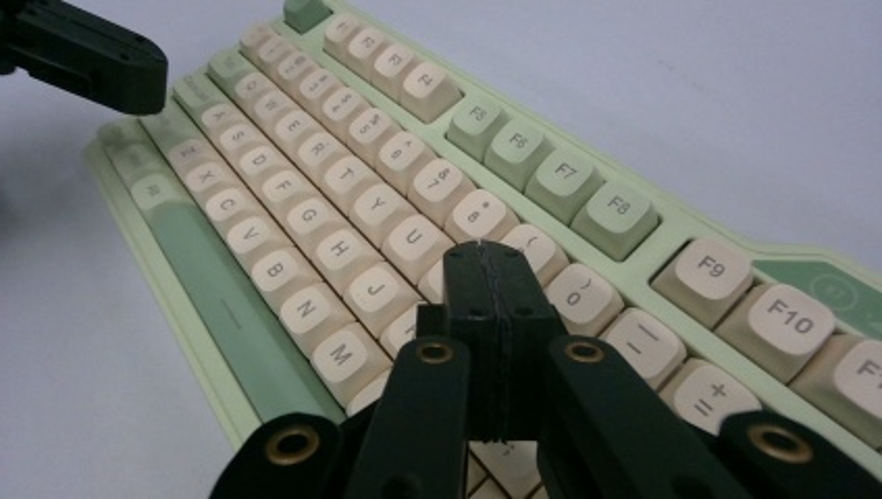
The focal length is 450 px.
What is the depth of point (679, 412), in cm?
9.9
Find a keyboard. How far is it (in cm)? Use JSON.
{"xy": [581, 188], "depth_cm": 13.0}
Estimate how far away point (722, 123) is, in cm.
18.4
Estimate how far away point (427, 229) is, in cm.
13.9
